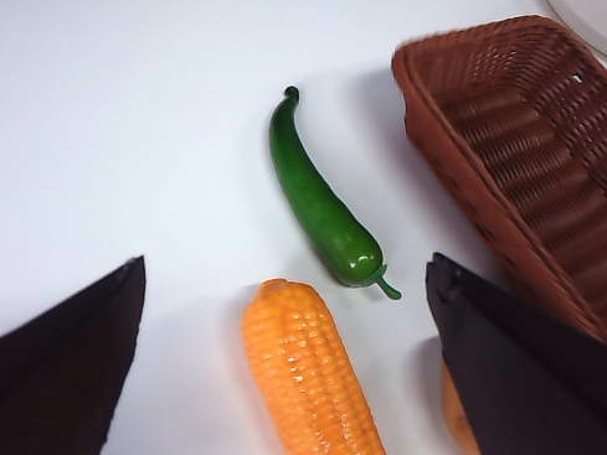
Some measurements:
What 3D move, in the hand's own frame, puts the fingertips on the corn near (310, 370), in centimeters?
In the end effector's own frame, reaching the corn near (310, 370) takes a move of 1.1 centimeters to the right, 11.5 centimeters down and 10.1 centimeters forward.
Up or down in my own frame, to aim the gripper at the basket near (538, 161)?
In the gripper frame, pointing straight at the basket near (538, 161) requires the gripper to move down.
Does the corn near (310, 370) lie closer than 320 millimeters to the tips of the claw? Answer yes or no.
Yes.
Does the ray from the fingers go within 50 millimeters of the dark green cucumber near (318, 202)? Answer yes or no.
No.
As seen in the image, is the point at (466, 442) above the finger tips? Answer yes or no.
No.
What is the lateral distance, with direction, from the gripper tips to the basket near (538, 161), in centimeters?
I'd say 19.6 centimeters to the right.
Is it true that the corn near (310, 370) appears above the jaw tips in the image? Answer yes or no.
No.
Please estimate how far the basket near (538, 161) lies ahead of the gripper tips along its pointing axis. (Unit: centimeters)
About 30.1 centimeters, forward only.
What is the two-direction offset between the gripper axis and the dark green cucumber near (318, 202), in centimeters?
The gripper should go 1.9 centimeters to the right and 7.5 centimeters down.
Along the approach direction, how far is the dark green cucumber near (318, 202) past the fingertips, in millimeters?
Estimated 204 millimeters.
